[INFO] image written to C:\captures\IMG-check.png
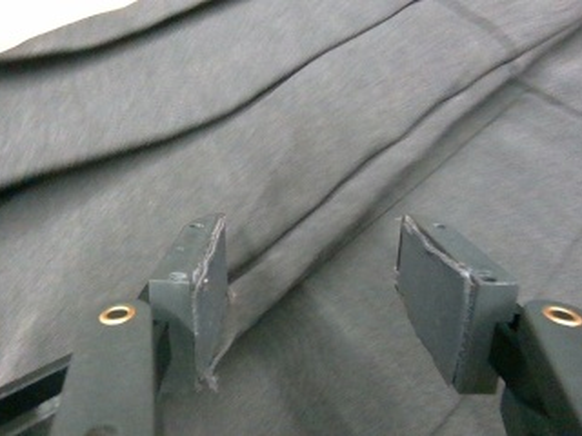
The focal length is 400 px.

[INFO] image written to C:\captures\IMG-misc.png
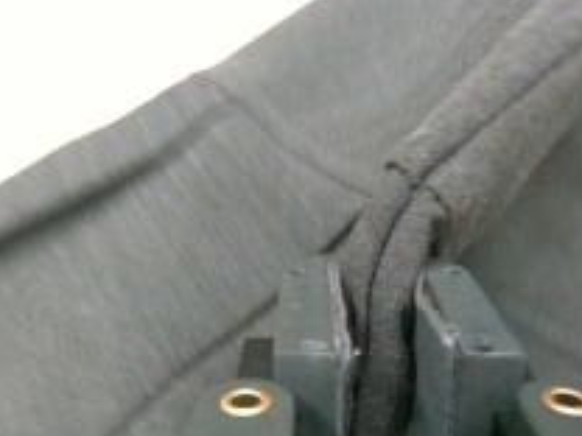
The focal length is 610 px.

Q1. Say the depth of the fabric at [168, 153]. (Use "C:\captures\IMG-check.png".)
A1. 16.3 cm from the camera.

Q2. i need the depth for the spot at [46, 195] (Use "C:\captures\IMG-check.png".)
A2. 14.9 cm from the camera.

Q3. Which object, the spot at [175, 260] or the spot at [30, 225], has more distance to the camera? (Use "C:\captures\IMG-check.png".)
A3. The spot at [30, 225] is farther.

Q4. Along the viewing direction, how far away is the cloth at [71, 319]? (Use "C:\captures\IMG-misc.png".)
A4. Around 16.2 cm.

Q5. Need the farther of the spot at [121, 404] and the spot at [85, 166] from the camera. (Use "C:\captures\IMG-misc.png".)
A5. That's the spot at [85, 166].

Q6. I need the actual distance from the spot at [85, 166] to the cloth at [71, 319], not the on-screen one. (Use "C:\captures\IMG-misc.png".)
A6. Around 5.5 cm.

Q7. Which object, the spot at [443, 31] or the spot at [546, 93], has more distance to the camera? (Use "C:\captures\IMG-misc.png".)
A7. Farther: the spot at [443, 31]

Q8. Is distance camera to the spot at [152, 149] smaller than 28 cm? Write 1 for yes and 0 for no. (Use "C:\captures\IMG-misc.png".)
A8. 1

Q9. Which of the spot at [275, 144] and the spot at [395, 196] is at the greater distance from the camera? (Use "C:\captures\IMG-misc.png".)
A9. My answer is the spot at [275, 144].

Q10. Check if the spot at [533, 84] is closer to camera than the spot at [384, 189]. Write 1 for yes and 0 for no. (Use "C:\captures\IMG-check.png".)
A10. 0

